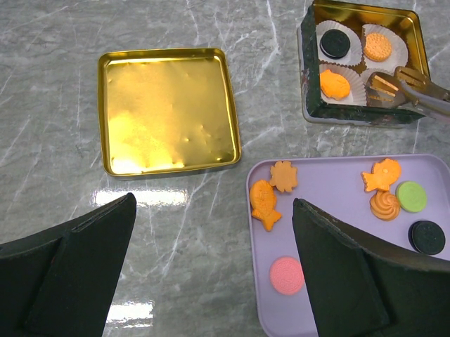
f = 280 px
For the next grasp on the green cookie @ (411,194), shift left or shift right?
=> right
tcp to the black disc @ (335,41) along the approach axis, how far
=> 34.1 cm
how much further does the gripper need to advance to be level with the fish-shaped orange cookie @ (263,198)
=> 11.0 cm
